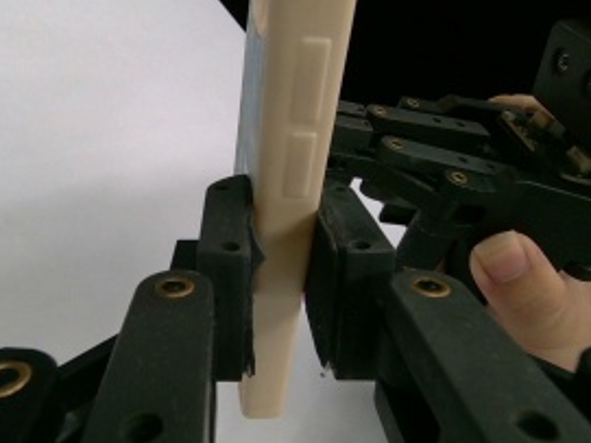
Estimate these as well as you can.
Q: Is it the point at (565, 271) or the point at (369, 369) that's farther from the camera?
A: That's the point at (565, 271).
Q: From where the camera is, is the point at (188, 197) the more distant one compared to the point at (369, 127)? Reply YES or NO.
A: YES.
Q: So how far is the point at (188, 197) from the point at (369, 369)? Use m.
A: It comes to 0.241 metres.
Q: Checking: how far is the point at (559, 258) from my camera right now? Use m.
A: Roughly 0.167 metres from the viewpoint.
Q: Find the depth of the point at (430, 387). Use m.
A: Looks like 0.062 metres.
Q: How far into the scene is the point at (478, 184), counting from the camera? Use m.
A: I'd say 0.154 metres.
